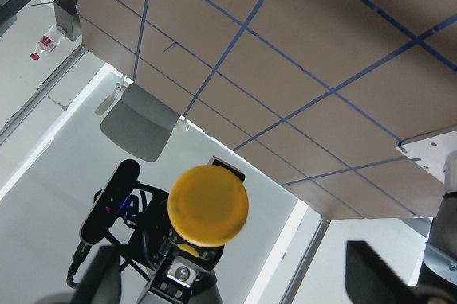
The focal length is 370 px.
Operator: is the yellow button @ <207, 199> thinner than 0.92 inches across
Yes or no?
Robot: No.
